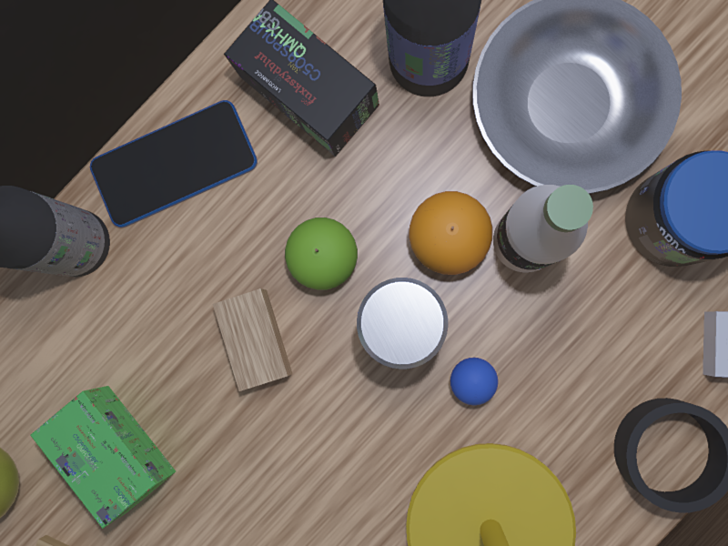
Determine the distance from pixel (542, 79) to the block seen at (252, 338). [inches] Leave out the unit.

14.2

From where this photo was taken, how far away is the ball seen at (474, 381) (inches)? Leave out the unit.

29.5

Give the depth of pixel (421, 47) relative to the camera. [inches] Leave out the unit.

26.2

What is the depth value of the can seen at (402, 323) (inches)? Leave out the unit.

27.1

What distance is there between the can seen at (402, 323) and the ball seen at (474, 381) (inches)? Leave out the unit.

4.1

